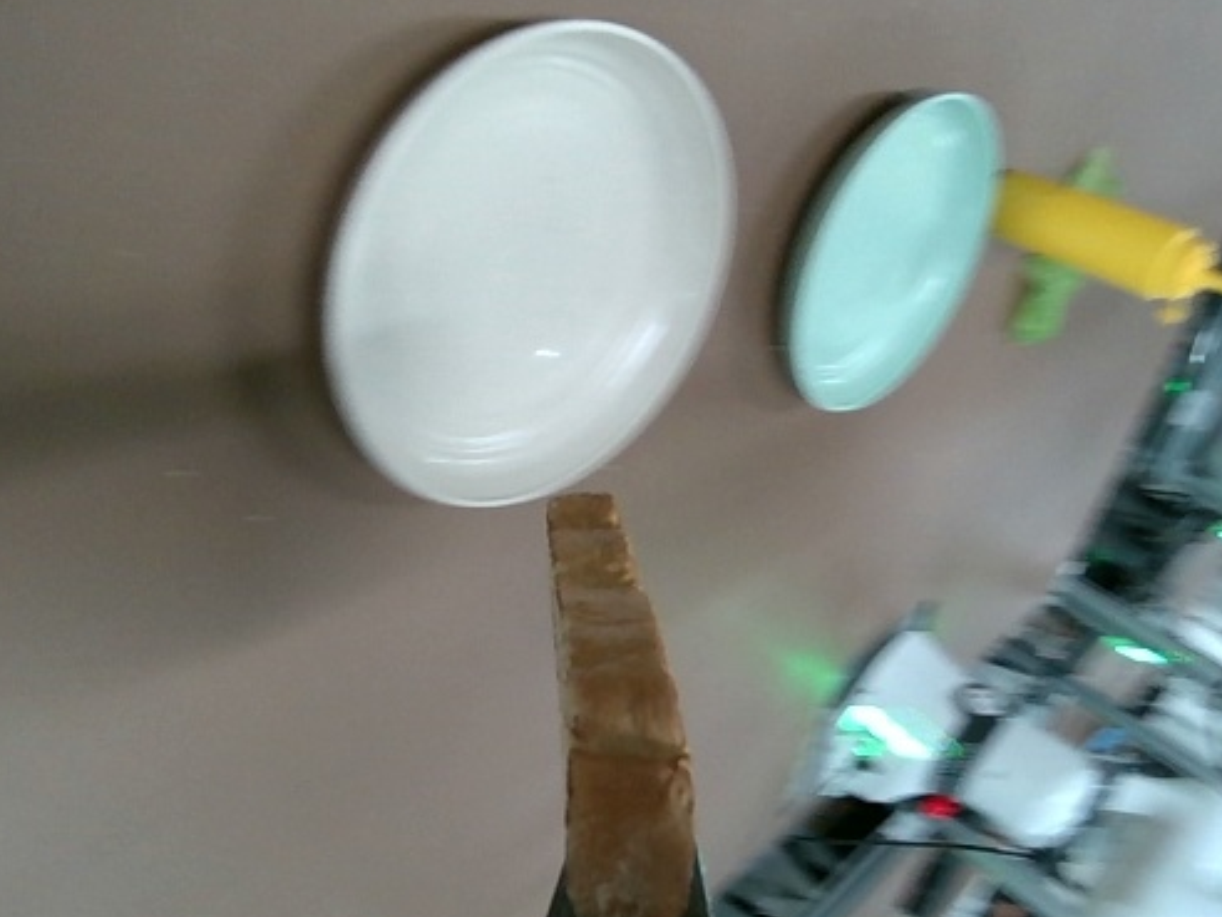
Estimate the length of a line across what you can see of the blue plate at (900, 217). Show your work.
Physical span ≈ 20.0 cm
Edge pixels: (812, 401), (965, 95)
Apparent span = sqrt((965 - 812)^2 + (401 - 95)^2) = 342 px
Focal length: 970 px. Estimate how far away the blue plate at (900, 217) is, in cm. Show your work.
Depth = focal length * physical span / apparent span = 970 * 20.0 / 342 = 56.7 cm
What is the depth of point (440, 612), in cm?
48.1
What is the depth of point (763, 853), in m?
1.166
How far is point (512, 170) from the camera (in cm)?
36.9
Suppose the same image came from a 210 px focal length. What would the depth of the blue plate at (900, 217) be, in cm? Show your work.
Depth = focal length * physical span / apparent span = 210 * 20.0 / 342 = 12.3 cm
